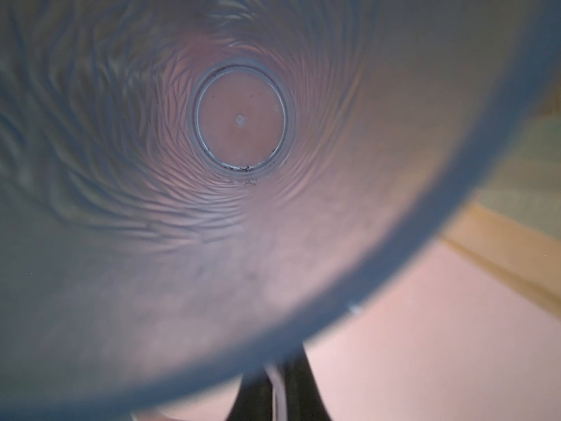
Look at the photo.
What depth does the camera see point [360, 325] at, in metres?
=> ~0.177 m
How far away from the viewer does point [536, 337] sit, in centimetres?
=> ~18.2 cm
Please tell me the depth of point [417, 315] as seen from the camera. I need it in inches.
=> ~6.9 in
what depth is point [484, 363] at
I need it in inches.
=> ~7.3 in
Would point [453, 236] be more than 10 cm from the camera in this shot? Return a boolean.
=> True
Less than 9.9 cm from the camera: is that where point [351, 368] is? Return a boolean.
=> False
